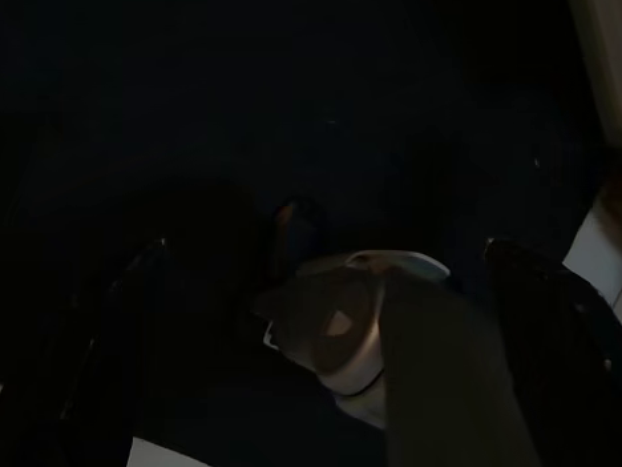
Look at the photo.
**Question:** what's the real distance the surface at column 161, row 427 to the surface at column 1, row 445
Answer in a sentence.
**Answer:** The vector from the surface at column 161, row 427 to the surface at column 1, row 445 has a length of 635mm.

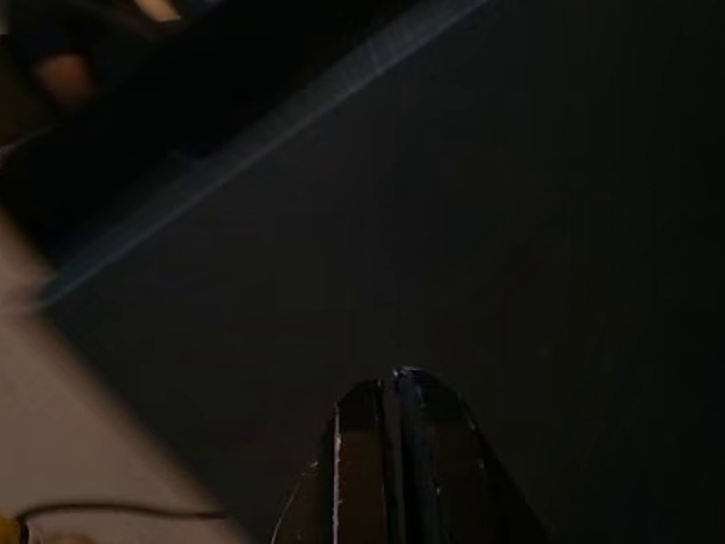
**Question:** what's the real distance the surface at column 493, row 472 to the surface at column 28, row 543
Answer in a sentence.
**Answer:** The vector from the surface at column 493, row 472 to the surface at column 28, row 543 has a length of 345mm.

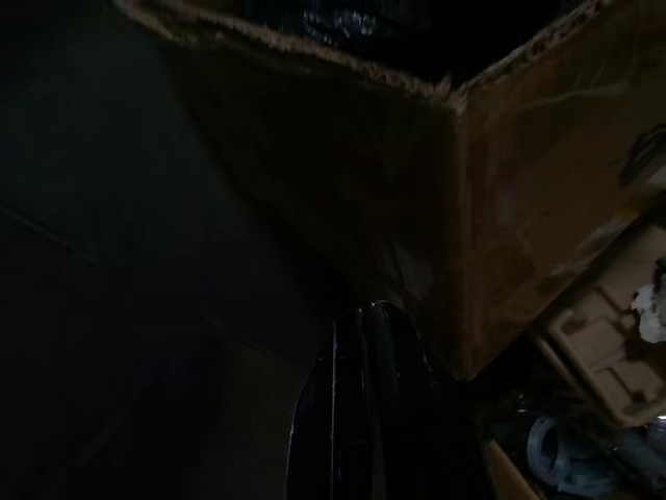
**Question:** what's the real distance the surface at column 339, row 356 to the surface at column 329, row 456
Answer in a sentence.
**Answer:** The vector from the surface at column 339, row 356 to the surface at column 329, row 456 has a length of 21mm.

